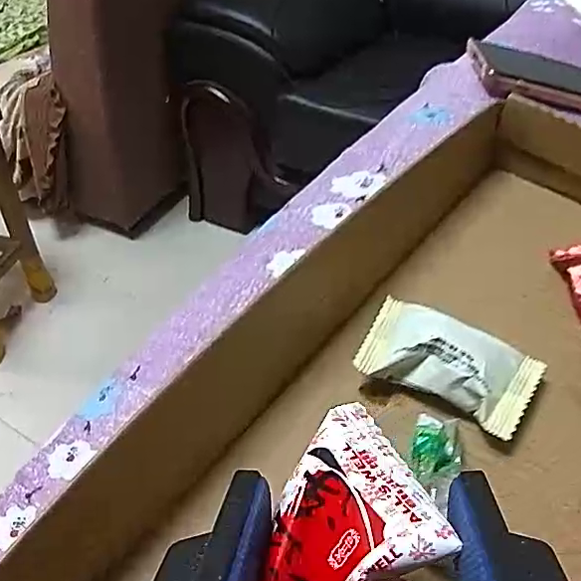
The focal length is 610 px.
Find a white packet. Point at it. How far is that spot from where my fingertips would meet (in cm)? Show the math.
Where the fingertips would meet: pixel (354, 485), depth ≈ 13.1 cm
White packet: pixel (449, 363), depth ≈ 18.1 cm
Ahead = object depth - fingertip depth = 18.1 - 13.1 = 5.0 cm
Right of the fingertips ≈ 2.8 cm
Down from the fingertips ≈ -2.4 cm
Total distance = √(ahead² + right² + down²) = √(5.0² + 2.8² + (-2.4)²) = 6.2 cm
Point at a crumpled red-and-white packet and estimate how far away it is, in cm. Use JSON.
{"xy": [335, 536], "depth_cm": 10.5}
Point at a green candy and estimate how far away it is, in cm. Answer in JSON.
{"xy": [433, 442], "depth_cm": 16.1}
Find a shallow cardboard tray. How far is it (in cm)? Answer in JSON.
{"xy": [299, 324], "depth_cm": 18.9}
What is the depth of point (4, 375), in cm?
113.4
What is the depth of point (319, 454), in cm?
11.6
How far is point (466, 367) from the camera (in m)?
0.180
